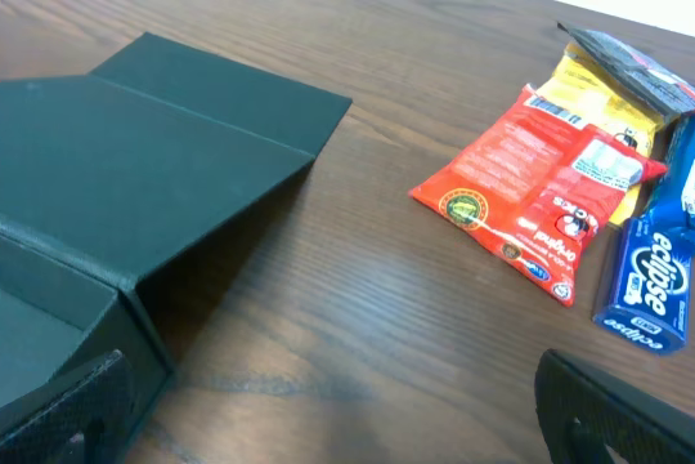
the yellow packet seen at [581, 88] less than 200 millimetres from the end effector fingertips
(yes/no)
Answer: No
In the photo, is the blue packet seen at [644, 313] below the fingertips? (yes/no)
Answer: No
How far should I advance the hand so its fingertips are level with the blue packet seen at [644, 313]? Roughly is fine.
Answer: 107 millimetres
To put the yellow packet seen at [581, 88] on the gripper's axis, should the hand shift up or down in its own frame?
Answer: Up
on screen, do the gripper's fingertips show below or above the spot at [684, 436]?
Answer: Above
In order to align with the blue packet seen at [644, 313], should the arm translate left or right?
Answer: Right
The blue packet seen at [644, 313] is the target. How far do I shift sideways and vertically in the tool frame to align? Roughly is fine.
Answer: 164 millimetres right / 57 millimetres down
